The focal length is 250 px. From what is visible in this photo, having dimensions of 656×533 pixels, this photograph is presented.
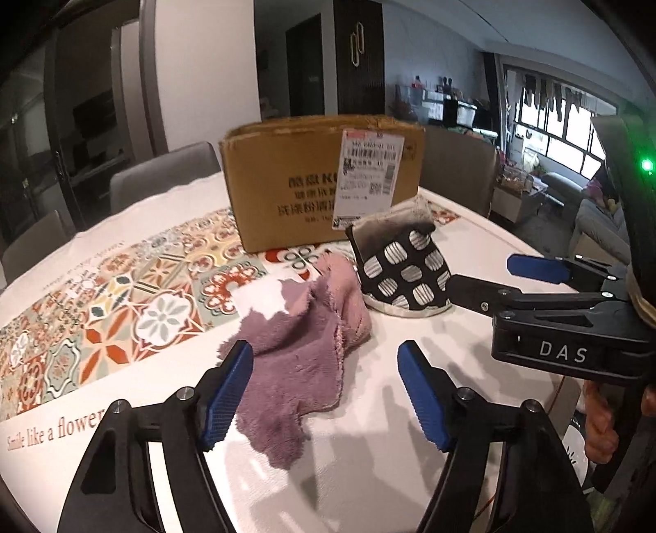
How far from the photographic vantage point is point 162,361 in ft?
0.636

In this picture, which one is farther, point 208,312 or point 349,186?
point 349,186

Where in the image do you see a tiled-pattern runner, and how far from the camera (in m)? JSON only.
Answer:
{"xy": [123, 287], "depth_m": 0.277}

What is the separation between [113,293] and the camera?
26.9 centimetres

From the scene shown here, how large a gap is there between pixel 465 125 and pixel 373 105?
1798mm

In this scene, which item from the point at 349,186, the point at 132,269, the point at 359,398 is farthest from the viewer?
the point at 132,269

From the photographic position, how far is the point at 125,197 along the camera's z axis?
545 mm

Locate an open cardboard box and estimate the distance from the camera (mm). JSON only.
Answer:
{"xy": [320, 181], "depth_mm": 266}

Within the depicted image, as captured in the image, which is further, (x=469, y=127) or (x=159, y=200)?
(x=469, y=127)

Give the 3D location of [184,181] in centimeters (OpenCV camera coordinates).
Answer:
(-41.5, -28.7, 62.0)

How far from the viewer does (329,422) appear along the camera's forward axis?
0.158 m

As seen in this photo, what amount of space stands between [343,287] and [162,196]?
0.631 metres

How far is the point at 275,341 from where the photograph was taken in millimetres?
190

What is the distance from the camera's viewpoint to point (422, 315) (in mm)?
225

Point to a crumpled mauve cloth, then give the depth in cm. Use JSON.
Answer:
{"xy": [301, 353], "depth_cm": 18.8}

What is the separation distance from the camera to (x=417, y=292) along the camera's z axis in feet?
0.705

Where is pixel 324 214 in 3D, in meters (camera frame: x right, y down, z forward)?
(-0.001, -0.077, 0.296)

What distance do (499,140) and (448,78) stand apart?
1.519 metres

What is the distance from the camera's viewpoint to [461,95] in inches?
108.89

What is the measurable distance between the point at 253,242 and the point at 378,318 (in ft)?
0.583
